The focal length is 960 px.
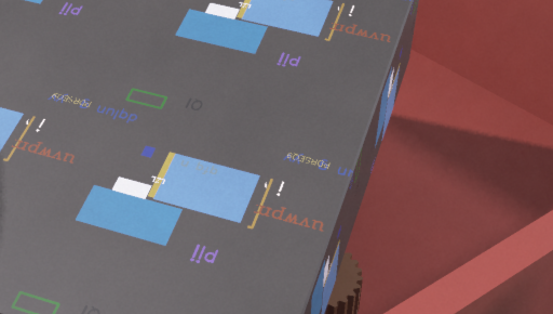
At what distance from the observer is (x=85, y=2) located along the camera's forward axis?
375 mm

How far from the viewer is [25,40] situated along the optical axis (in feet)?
1.190

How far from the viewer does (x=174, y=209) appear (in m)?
0.315

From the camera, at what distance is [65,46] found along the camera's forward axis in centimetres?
36.1

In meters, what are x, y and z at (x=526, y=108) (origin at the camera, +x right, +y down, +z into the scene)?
(0.129, -0.025, 0.501)

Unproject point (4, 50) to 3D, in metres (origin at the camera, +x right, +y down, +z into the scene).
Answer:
(-0.103, -0.040, 0.359)

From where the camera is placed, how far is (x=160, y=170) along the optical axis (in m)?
0.325

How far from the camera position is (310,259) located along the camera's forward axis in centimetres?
30.3

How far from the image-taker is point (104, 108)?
342mm

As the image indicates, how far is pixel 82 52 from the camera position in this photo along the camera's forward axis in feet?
1.177

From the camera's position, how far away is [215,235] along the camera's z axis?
30.8 cm

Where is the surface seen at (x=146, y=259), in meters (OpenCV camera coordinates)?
(-0.041, 0.032, 0.303)
